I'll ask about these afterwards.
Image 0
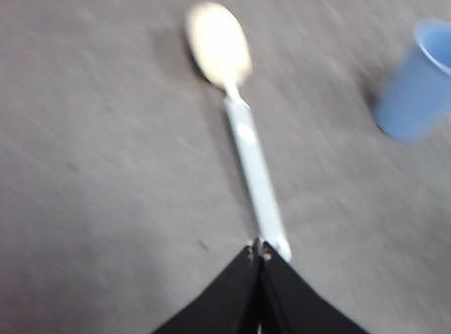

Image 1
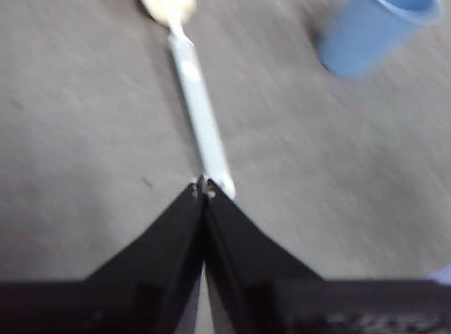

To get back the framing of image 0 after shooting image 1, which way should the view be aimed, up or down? up
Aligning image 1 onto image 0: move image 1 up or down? down
